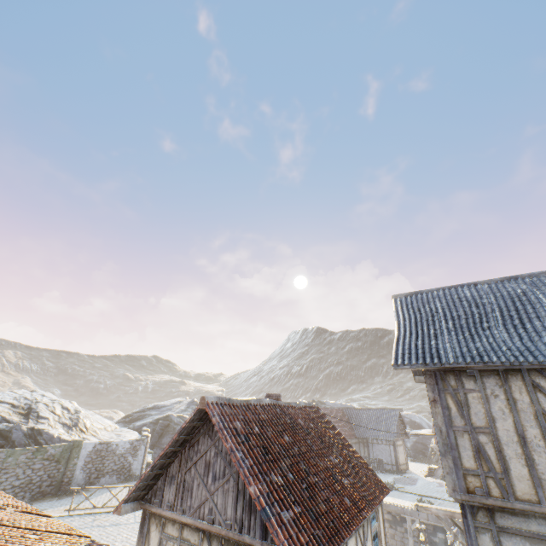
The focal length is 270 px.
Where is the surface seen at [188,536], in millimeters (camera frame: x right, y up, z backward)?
(-2303, -7140, -7406)

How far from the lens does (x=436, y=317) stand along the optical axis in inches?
355

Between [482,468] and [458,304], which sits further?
[458,304]

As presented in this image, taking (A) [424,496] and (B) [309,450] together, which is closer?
(B) [309,450]

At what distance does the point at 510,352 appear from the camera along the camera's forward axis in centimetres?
675

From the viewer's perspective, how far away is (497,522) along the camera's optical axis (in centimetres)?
642

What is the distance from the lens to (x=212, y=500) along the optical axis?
23.4ft

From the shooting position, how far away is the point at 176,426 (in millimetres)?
33906

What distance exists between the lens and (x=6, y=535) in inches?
176

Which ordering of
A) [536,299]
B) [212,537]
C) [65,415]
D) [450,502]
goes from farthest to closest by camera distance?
1. [65,415]
2. [450,502]
3. [536,299]
4. [212,537]

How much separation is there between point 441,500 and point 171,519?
21.9 metres

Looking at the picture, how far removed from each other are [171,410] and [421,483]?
32.3 m

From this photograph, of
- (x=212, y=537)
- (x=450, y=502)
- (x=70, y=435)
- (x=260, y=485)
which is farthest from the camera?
(x=70, y=435)

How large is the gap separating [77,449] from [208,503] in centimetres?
1938

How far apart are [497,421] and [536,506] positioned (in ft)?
5.20

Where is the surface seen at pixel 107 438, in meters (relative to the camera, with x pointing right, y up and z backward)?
(-17.04, -17.04, -28.19)

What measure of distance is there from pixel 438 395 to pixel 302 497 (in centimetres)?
449

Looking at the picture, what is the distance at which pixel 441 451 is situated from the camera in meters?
7.01

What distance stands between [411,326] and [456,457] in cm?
369

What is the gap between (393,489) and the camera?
73.3 feet

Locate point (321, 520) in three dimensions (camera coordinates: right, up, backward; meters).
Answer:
(1.17, -6.02, -6.64)

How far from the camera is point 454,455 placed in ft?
22.3
